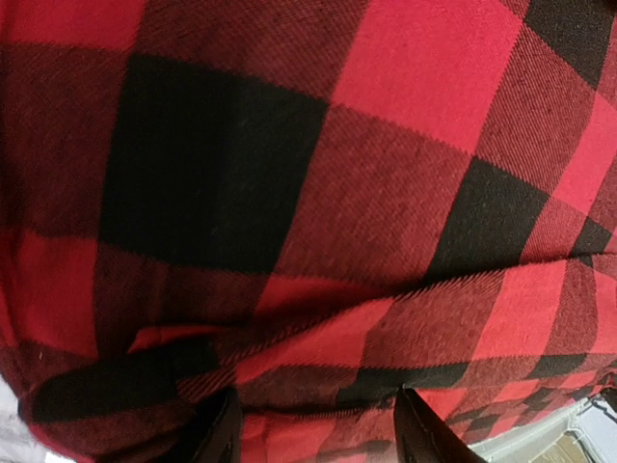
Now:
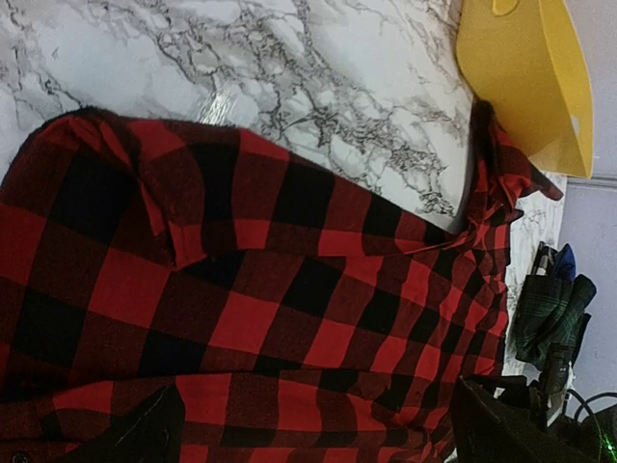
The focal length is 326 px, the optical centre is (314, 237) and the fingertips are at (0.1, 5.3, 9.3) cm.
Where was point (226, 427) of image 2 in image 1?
[542, 359]
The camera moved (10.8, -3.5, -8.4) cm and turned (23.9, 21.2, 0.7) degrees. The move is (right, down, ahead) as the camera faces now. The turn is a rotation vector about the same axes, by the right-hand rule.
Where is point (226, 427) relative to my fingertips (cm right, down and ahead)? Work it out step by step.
Same point in image 1: (542, 359)
Lens distortion: too large to triangulate
Estimated depth ≈ 18.5 cm
Right of the camera ≈ -5.9 cm
Down from the camera ≈ 12.6 cm
From the fingertips = (right, down, depth) - fingertips = (-5.9, 12.6, 18.5) - (0.1, 5.3, 9.3) = (-6.0, 7.3, 9.2) cm
Between the fingers? no
